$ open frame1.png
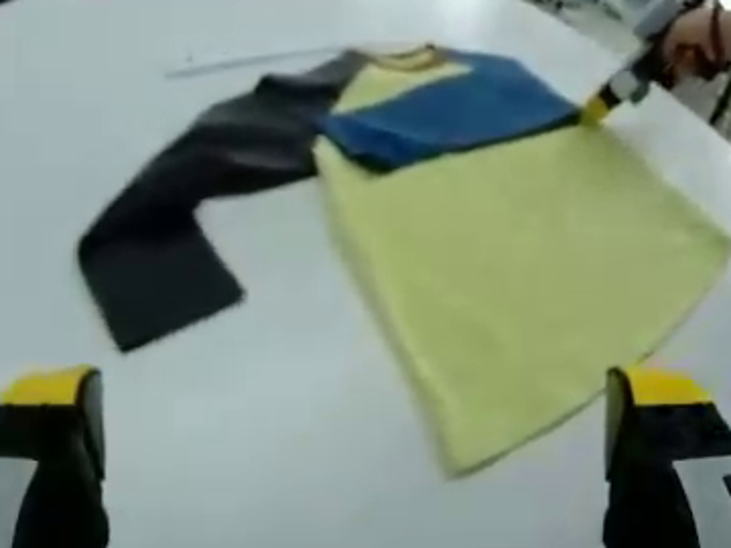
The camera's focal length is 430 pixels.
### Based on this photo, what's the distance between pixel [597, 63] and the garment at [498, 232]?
49.0 centimeters

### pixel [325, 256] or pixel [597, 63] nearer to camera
pixel [325, 256]

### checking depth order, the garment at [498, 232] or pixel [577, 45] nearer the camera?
the garment at [498, 232]

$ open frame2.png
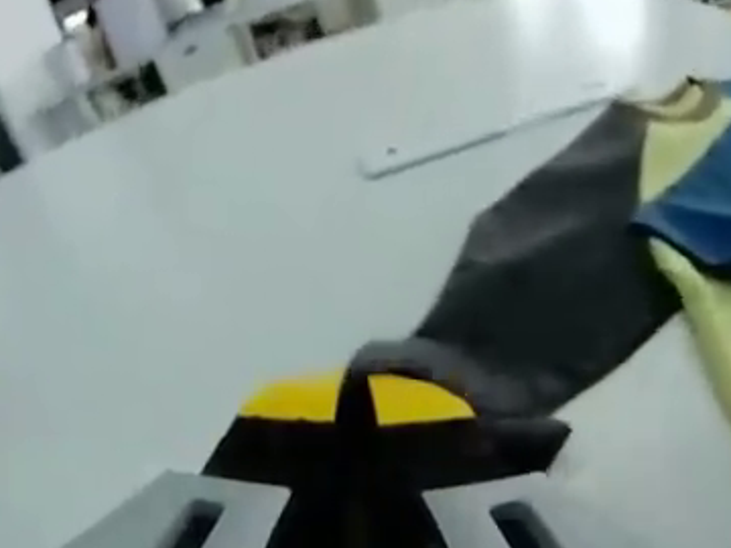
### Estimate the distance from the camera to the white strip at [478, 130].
35.2 centimeters

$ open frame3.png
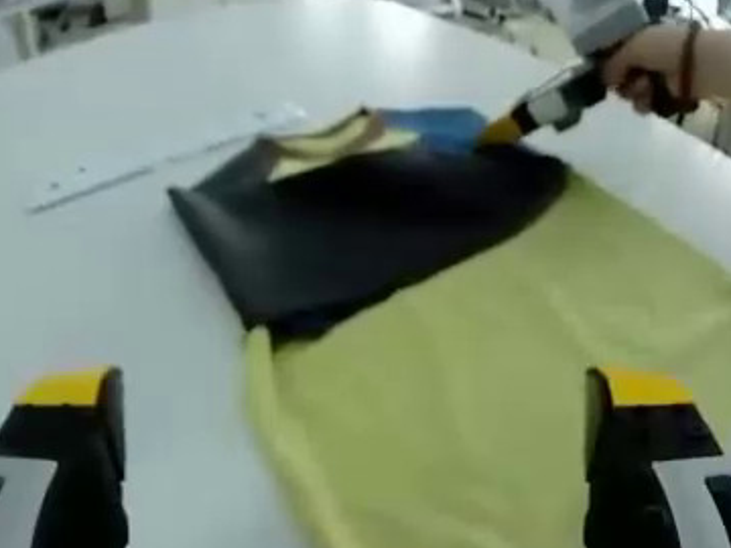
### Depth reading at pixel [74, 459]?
6.3 centimeters

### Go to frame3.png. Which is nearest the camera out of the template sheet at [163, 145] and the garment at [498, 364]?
the garment

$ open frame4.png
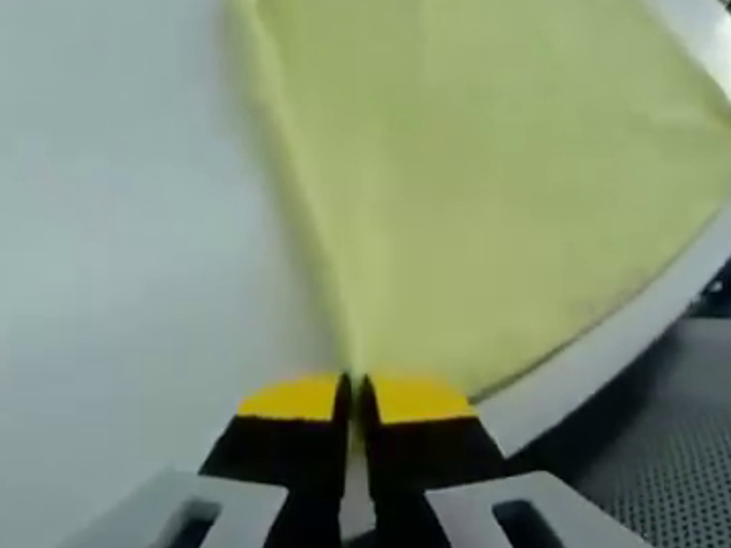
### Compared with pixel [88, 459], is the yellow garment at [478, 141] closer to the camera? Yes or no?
no

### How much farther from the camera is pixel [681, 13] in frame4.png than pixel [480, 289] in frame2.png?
7.8 centimeters

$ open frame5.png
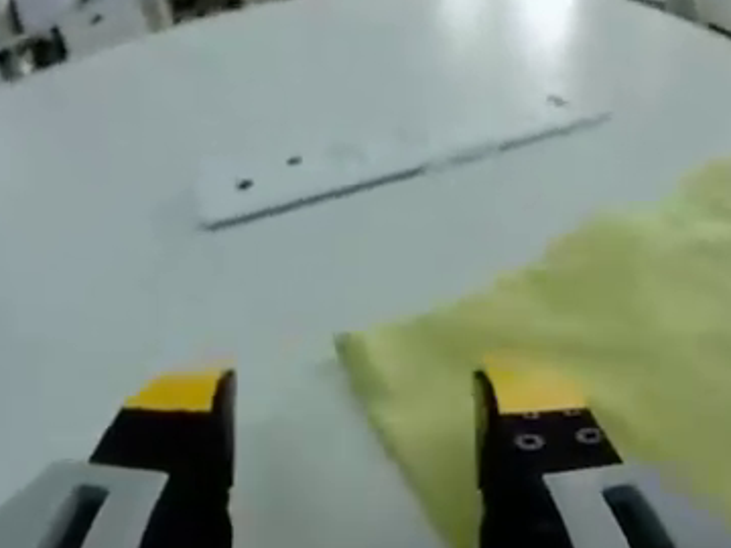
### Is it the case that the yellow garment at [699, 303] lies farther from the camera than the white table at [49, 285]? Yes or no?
no

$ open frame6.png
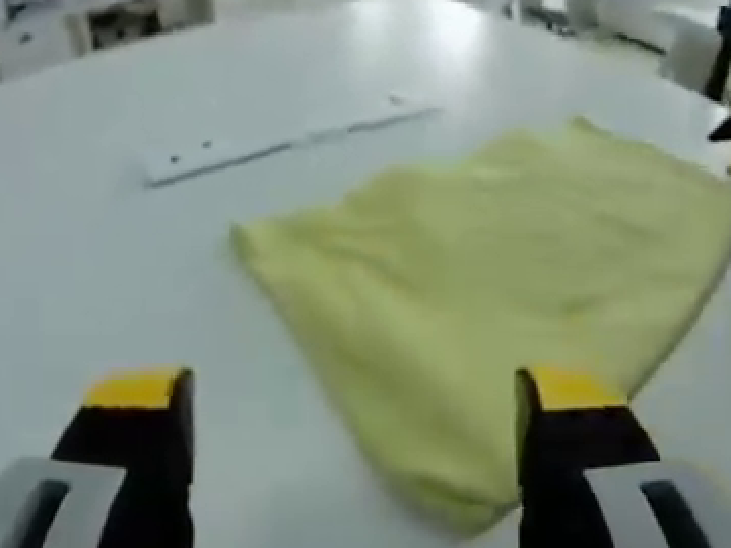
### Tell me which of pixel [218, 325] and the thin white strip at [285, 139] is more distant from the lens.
the thin white strip at [285, 139]

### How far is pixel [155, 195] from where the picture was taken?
29.2 centimeters

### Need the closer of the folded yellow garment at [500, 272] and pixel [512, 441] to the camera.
pixel [512, 441]

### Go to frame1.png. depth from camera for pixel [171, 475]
18.4 centimeters

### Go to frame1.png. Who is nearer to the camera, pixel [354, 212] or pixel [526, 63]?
pixel [354, 212]

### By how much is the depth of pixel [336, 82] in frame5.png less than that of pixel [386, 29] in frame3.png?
32.7 centimeters

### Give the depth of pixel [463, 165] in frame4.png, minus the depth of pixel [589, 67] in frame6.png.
-36.8 centimeters

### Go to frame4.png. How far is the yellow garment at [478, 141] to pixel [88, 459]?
19.3 centimeters

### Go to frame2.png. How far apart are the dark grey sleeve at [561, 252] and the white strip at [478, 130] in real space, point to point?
17.3 centimeters

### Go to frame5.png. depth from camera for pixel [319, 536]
11.2 centimeters

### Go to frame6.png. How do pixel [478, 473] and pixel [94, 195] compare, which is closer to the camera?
pixel [478, 473]

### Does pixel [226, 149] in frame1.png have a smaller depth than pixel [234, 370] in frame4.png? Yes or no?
no

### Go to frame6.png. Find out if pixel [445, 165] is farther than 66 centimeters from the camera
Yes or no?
no

